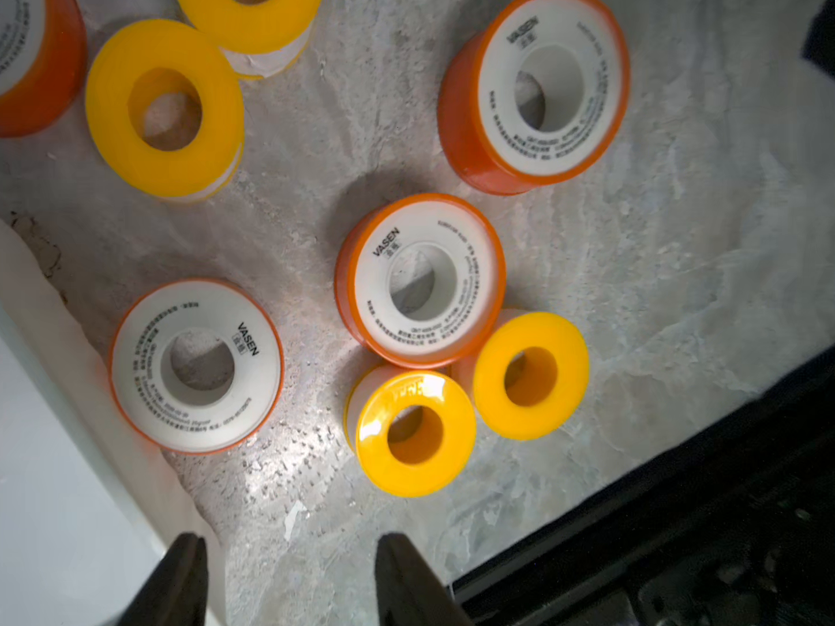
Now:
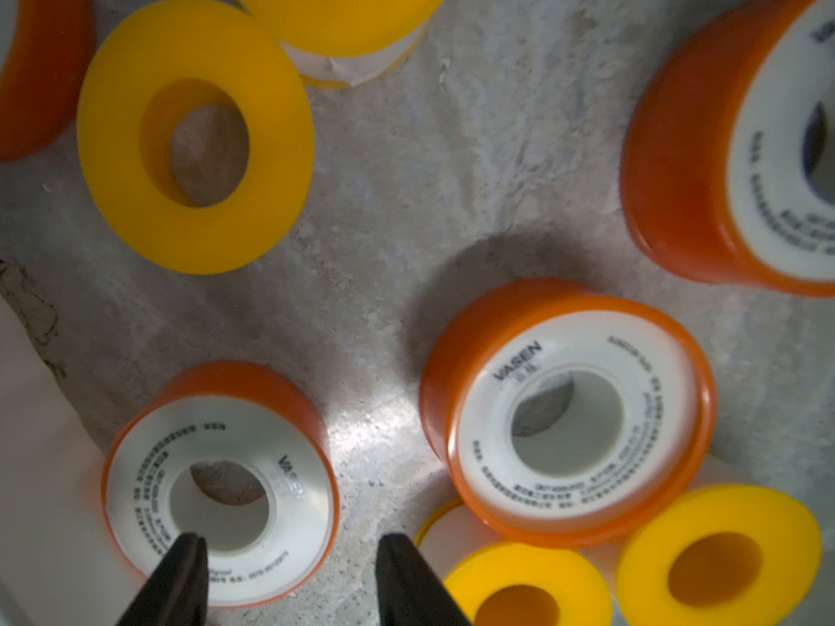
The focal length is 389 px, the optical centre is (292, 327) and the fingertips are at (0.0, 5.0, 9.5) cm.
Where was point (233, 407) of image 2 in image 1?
[204, 289]
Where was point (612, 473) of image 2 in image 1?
[457, 315]
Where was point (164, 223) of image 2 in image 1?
[149, 162]
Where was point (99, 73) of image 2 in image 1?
[101, 64]
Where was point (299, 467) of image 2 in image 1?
[253, 331]
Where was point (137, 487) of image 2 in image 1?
[135, 360]
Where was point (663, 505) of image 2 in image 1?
[490, 330]
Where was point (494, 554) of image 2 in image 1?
[392, 385]
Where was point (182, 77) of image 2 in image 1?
[155, 66]
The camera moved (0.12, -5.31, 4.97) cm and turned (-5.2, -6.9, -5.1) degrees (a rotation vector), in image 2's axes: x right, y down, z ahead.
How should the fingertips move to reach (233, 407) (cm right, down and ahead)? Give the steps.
Match in image 1: (204, 289)
Lens distortion: small
Without the rotation = (204, 289) rotated by (5.2, 6.9, 5.1) degrees = (257, 248)
Shift in y = 248 - 407 = -159 px
Pixels from centre = 248 - 327 = -79 px
Depth = (focal length × move down - pixels from centre × move ahead) / shift = (389 × (-5.31) - (-79) × 4.97) / (-159) = (-2065.59 - (-392.63)) / (-159) = -1672.96 / (-159) = 10.5 cm
Right of the camera ≈ -1.6 cm
Down from the camera ≈ 2.0 cm
From the fingertips = (right, down, depth) - fingertips = (-1.6, 2.0, 10.5) - (0.0, 5.0, 9.5) = (-1.6, -3.0, 1.0) cm
Between the fingers? no
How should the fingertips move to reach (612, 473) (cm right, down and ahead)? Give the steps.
Match in image 1: (457, 315)
Lens distortion: small
Without the rotation = (457, 315) rotated by (5.2, 6.9, 5.1) degrees = (519, 296)
Shift in y = 296 - 473 = -177 px
Pixels from centre = 296 - 327 = -31 px
Depth = (focal length × move down - pixels from centre × move ahead) / shift = (389 × (-5.31) - (-31) × 4.97) / (-177) = (-2065.59 - (-154.07)) / (-177) = -1911.52 / (-177) = 10.8 cm
Right of the camera ≈ 8.9 cm
Down from the camera ≈ 3.8 cm
From the fingertips = (right, down, depth) - fingertips = (8.9, 3.8, 10.8) - (0.0, 5.0, 9.5) = (8.9, -1.2, 1.3) cm
Between the fingers? no
